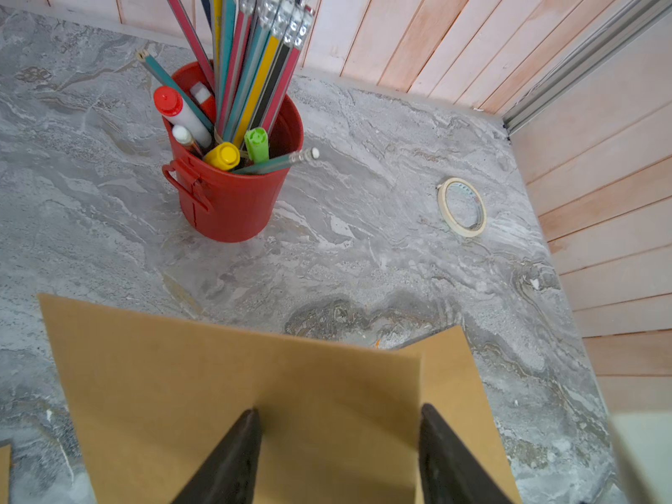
Determine whether pixel (501, 164) is located at a distance greater than 130cm from the camera. Yes or no? Answer: no
Estimate the true distance between pixel (501, 164) and pixel (428, 137). Reply in plain English. Answer: Measured point to point, pixel (501, 164) and pixel (428, 137) are 17.1cm apart.
Is it pixel (643, 87) or pixel (326, 348) that's farther from the camera? Reply in plain English. Answer: From the camera's viewpoint, the farther of pixel (643, 87) and pixel (326, 348) is pixel (643, 87).
What margin of depth does pixel (648, 293) have over pixel (103, 411)? Reply in plain English. Answer: Seen from the camera, pixel (648, 293) lies further off than pixel (103, 411) by about 33.2cm.
Where along the depth axis is pixel (428, 137), counting from the camera? Reply in plain English. Answer: Pixel (428, 137) has a depth from the camera of 46.1cm.
Work out how far pixel (655, 323) is from the camera's viewpoint. Reply in plain English. Answer: Pixel (655, 323) has a depth from the camera of 44.9cm.
Could you work out the distance between pixel (643, 87) and pixel (648, 293)? Reply in plain English. Answer: From pixel (643, 87) to pixel (648, 293) it is 30.9cm.
